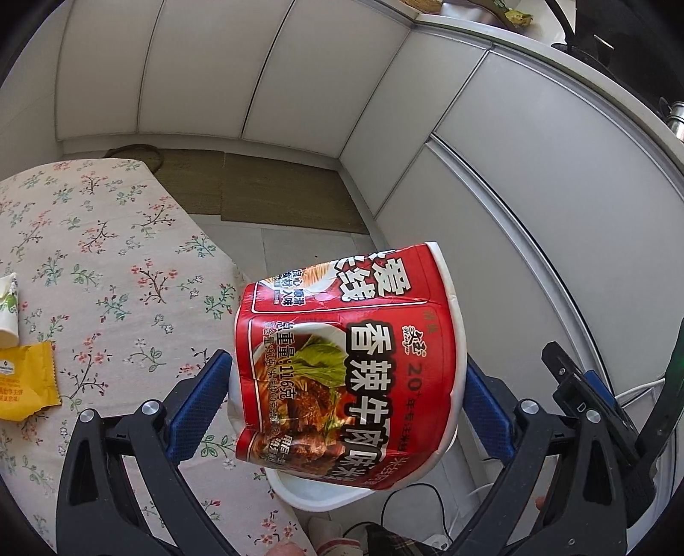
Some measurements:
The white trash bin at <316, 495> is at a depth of 16.7 cm.
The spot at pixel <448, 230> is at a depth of 55.0 cm.
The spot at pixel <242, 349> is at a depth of 9.2 cm.
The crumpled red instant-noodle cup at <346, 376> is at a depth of 8.7 cm.
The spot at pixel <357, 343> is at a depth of 8.9 cm.
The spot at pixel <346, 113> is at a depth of 83.2 cm.
